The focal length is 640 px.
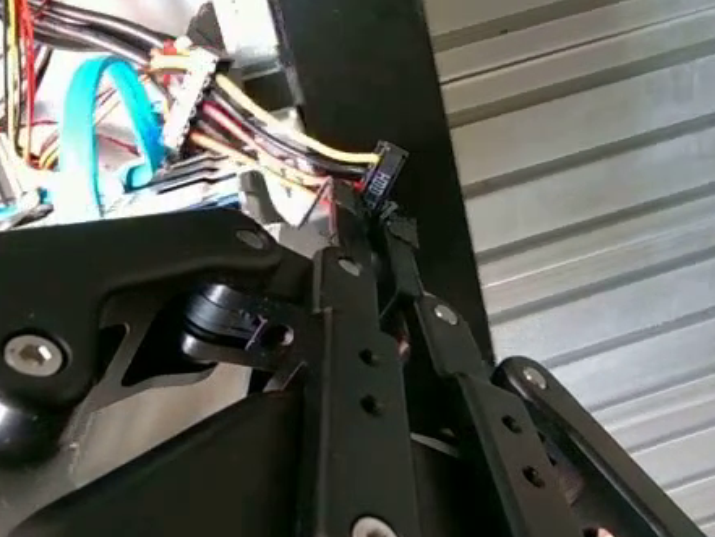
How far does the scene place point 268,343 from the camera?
0.116 meters

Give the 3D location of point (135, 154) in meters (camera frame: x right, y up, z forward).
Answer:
(-0.110, 0.056, 0.312)

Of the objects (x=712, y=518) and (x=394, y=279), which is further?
(x=712, y=518)

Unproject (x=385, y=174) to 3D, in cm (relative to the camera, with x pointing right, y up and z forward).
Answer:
(0.7, 2.3, 16.0)

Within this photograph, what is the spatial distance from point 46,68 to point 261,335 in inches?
9.38

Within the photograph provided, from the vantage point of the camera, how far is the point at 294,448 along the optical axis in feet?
0.260

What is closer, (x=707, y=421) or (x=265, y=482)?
(x=265, y=482)

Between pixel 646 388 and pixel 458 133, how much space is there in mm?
215

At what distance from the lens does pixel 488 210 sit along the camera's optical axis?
37.2 centimetres

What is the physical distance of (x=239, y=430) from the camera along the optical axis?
0.078 metres

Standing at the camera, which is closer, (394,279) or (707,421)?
(394,279)

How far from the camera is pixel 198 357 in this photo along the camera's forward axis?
113 millimetres

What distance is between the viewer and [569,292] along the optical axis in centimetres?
39.7

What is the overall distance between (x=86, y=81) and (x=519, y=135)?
26.1 cm

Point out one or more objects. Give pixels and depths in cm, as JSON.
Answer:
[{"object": "black connector", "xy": [385, 172], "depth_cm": 16.0}]

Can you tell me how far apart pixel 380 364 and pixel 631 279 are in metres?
0.349

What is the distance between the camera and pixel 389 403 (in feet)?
0.284

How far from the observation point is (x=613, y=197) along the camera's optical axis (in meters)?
0.384
